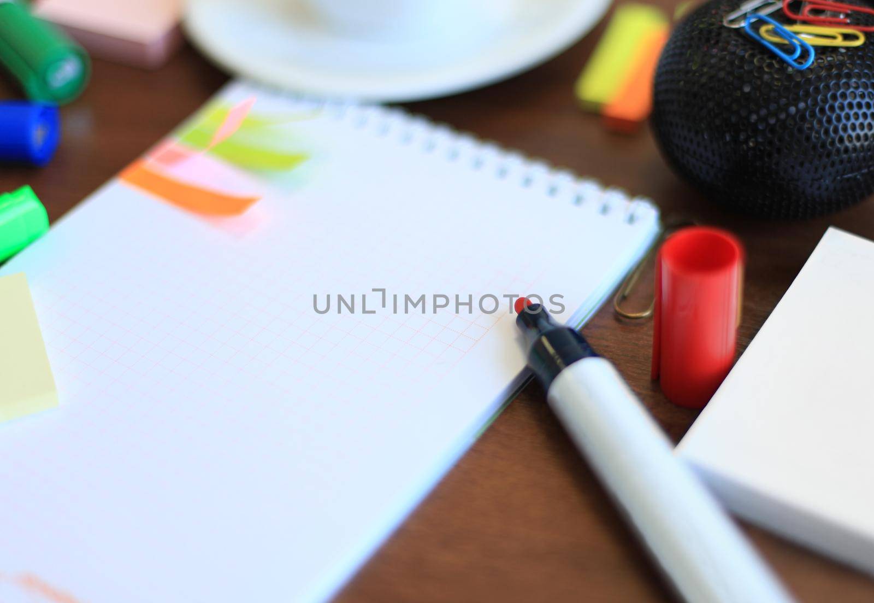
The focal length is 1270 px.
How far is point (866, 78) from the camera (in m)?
0.320
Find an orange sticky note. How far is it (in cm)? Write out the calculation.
Pixel: (183, 191)
Edge pixels: (120, 173), (244, 210)
Span in the image = √((244 - 120)² + (210 - 173)²) = 129 px
Actual span ≈ 3.7 cm
Depth = focal length × actual span / span in the image = 1270 × 3.7 / 129 = 36.4 cm
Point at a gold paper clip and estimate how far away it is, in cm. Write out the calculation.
Pixel: (817, 35)
Edge pixels: (759, 31), (864, 39)
Span in the image = √((864 - 759)² + (39 - 31)²) = 105 px
Actual span ≈ 2.7 cm
Depth = focal length × actual span / span in the image = 1270 × 2.7 / 105 = 32.7 cm
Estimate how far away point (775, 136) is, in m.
0.322
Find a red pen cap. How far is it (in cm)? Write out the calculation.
Pixel: (696, 312)
Edge pixels: (687, 405), (704, 228)
Span in the image = √((704 - 687)² + (405 - 228)²) = 178 px
Actual span ≈ 4.2 cm
Depth = focal length × actual span / span in the image = 1270 × 4.2 / 178 = 30.0 cm
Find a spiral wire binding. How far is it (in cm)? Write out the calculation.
Pixel: (472, 152)
Edge pixels: (248, 82), (650, 208)
Span in the image = √((650 - 248)² + (208 - 82)²) = 421 px
Actual span ≈ 12.3 cm
Depth = focal length × actual span / span in the image = 1270 × 12.3 / 421 = 37.1 cm
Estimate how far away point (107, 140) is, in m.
0.397
